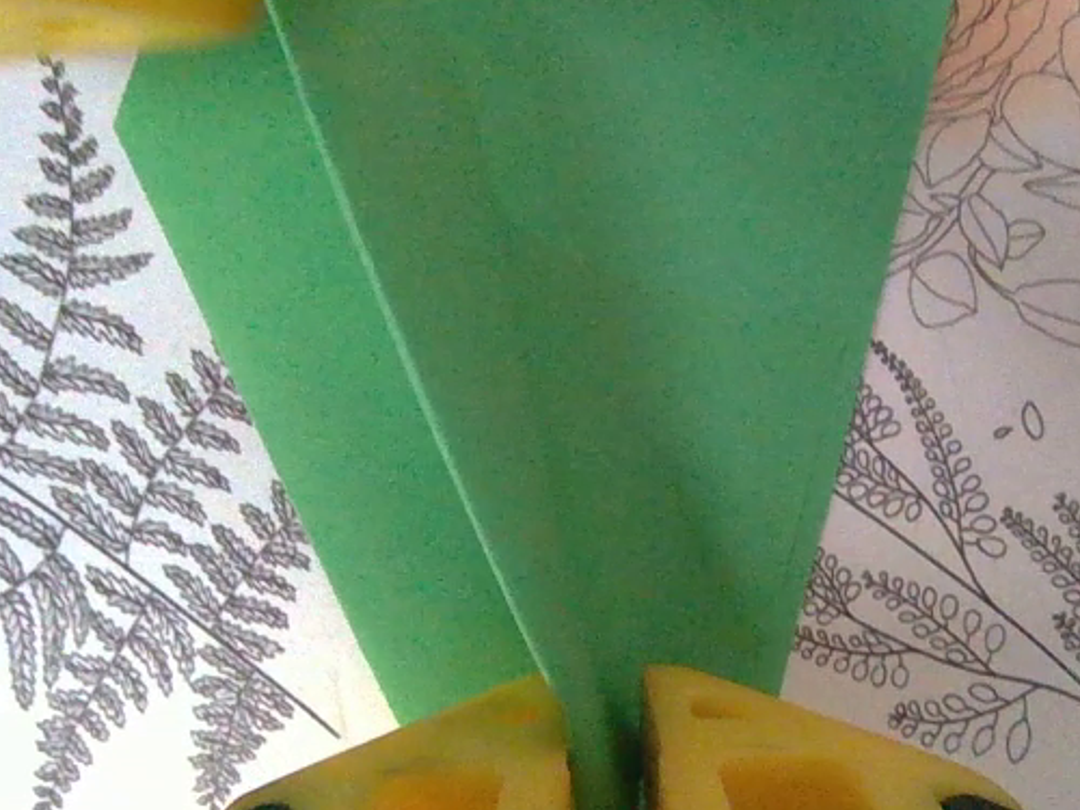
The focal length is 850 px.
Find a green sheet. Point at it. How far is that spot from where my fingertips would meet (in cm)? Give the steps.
Where the fingertips would meet: at (613, 711), depth ≈ 9.3 cm
Green sheet: at (612, 104), depth ≈ 10.2 cm
Forward = object depth - fingertip depth = 10.2 - 9.3 = 0.9 cm
Right of the fingertips ≈ 0.0 cm
Down from the fingertips ≈ -7.0 cm
Distance = √(forward² + right² + down²) = √(0.9² + 0.0² + (-7.0)²) = 7.1 cm
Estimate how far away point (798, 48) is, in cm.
10.3
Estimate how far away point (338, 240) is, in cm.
10.0
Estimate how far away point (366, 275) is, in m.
0.099
